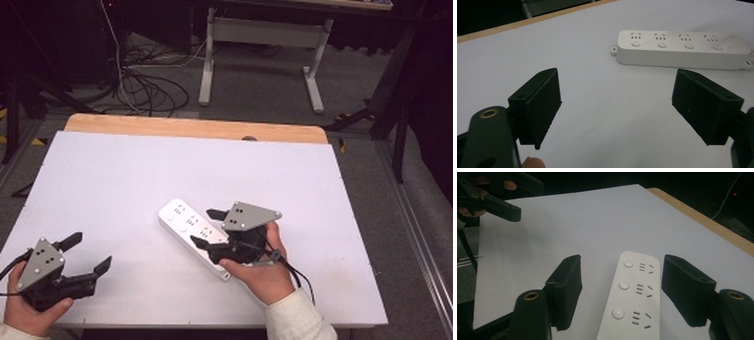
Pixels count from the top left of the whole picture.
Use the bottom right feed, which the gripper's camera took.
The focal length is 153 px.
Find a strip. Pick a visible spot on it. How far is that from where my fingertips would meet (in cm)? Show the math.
Where the fingertips would meet: at (617, 264), depth ≈ 11.2 cm
Strip: at (633, 294), depth ≈ 20.6 cm
Ahead = object depth − fingertip depth = 20.6 − 11.2 = 9.4 cm
Right of the fingertips ≈ 3.0 cm
Down from the fingertips ≈ 4.6 cm
Distance = √(ahead² + right² + down²) = √(9.4² + 3.0² + 4.6²) = 10.9 cm
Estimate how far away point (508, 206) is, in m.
0.194
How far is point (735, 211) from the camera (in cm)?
161.0
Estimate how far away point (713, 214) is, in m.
1.671
